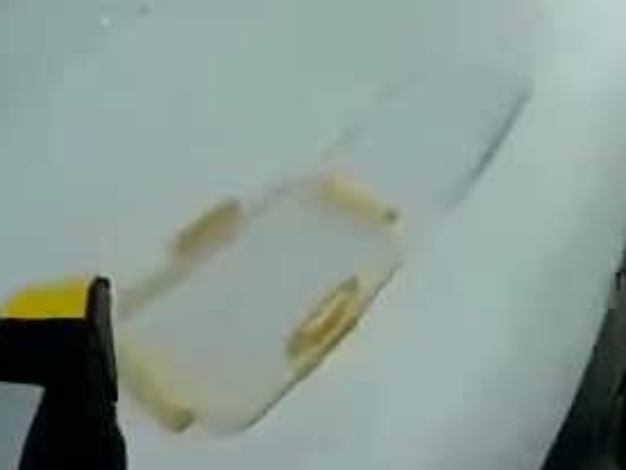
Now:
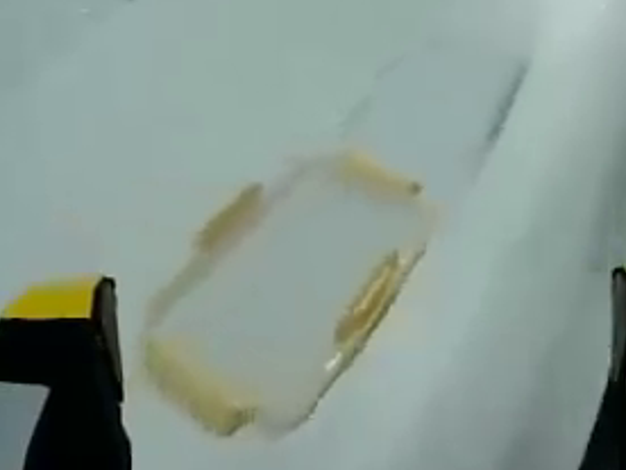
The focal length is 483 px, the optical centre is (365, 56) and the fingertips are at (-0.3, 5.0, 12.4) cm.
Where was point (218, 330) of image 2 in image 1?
[183, 334]
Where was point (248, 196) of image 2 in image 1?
[224, 211]
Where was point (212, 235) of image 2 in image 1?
[185, 244]
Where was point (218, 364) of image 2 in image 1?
[178, 366]
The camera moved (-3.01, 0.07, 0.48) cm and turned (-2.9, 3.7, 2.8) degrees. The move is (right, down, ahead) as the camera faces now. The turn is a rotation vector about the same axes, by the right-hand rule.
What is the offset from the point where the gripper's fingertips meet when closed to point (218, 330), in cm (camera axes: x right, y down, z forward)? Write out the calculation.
Match in image 1: (183, 334)
Lens distortion: too large to triangulate
Depth by eye ≈ 22.8 cm
Right of the camera ≈ -8.2 cm
Down from the camera ≈ 15.2 cm
From the fingertips = (right, down, depth) - fingertips = (-8.2, 15.2, 22.8) - (-0.3, 5.0, 12.4) = (-7.9, 10.2, 10.4) cm
Would the fingertips close on that exact spot? no
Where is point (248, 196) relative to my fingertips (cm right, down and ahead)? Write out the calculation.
Match in image 1: (224, 211)
Lens distortion: large, but it has little effect on this depth
With the camera's turn undone = (224, 211) rotated by (2.9, -3.7, -2.8) degrees = (199, 195)
Disparity in x = 199 - 248 = -49 px
Pixels from centre = 199 - 365 = -166 px
Depth = (focal length × move right - pixels from centre × move ahead) / disparity = (483 × (-3.01) - (-166) × 0.48) / (-49) = (-1453.83 - (-79.68)) / (-49) = -1374.15 / (-49) = 28.0 cm
Right of the camera ≈ -7.2 cm
Down from the camera ≈ 8.5 cm
From the fingertips = (right, down, depth) - fingertips = (-7.2, 8.5, 28.0) - (-0.3, 5.0, 12.4) = (-6.9, 3.5, 15.6) cm
Would the fingertips close on that exact spot? no
